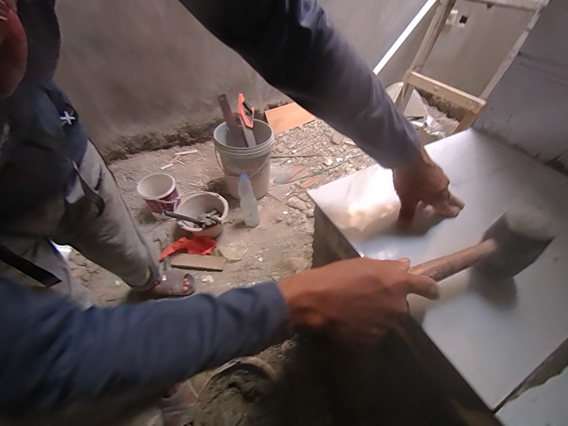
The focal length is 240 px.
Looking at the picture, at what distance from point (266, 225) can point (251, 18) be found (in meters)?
1.179

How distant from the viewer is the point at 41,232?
0.470 m

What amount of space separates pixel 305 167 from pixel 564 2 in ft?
4.403

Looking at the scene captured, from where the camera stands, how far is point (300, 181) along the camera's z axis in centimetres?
163.2

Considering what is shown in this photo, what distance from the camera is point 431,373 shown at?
34.1 cm

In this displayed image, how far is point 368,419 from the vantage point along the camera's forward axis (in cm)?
80.1

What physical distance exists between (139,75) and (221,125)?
0.540 metres

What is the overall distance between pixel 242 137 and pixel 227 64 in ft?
1.911

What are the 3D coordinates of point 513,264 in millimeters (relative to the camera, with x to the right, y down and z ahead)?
(299, 67, 316)

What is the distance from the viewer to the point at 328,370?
0.900m

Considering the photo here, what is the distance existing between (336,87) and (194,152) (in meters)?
1.694

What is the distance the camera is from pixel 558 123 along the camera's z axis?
1.617 feet

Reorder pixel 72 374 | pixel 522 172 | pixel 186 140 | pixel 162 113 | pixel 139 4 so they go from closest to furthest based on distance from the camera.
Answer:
pixel 72 374 → pixel 522 172 → pixel 139 4 → pixel 162 113 → pixel 186 140

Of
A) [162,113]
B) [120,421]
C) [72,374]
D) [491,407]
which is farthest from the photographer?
[162,113]

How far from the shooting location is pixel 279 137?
194.2 centimetres

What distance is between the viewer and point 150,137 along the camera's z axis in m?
1.639

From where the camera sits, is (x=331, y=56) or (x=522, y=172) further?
(x=522, y=172)

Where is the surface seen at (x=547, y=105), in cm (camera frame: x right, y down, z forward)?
(54.1, -22.1, 49.8)

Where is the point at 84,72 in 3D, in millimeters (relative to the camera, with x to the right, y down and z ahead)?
(-1045, -737, 1269)

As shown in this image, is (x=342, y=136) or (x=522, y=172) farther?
(x=342, y=136)

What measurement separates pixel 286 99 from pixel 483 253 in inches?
75.90

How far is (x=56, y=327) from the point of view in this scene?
19.2 cm

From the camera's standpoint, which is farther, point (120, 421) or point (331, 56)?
point (120, 421)
